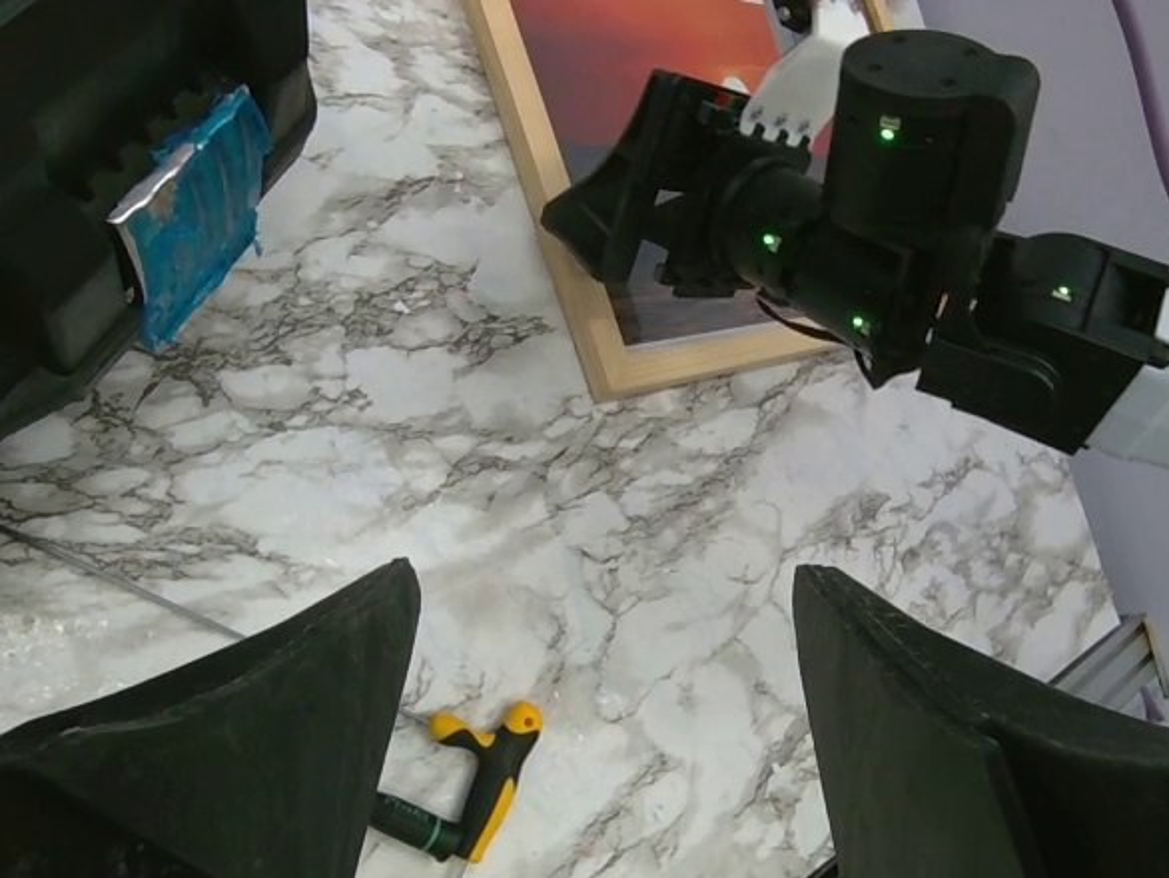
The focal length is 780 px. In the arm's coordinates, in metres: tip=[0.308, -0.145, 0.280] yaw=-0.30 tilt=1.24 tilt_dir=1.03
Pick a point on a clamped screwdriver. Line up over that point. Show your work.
Clamped screwdriver: at (503, 749)
Going straight down, the gripper lands at: (311, 666)
Offset right in the image ≈ 0.092 m
Offset up in the image ≈ -0.037 m
Image right, in the arm's axes = (cos(yaw), sin(yaw)) = (cos(-0.30), sin(-0.30)) = (0.955, -0.296)
Image up, in the arm's axes = (-sin(yaw), cos(yaw)) = (0.296, 0.955)
Move = offset right × image right + offset up × image up = 0.092 × (0.955, -0.296) + (-0.037) × (0.296, 0.955) = (0.077, -0.063) m
Target = tip + move = (0.308, -0.145) + (0.077, -0.063) = (0.385, -0.208) m
Length of the move = √(0.077² + (-0.063)²) = 0.099 m
Lined up before the move (within 0.02 m)? 0.099 ≥ 0.02, so no
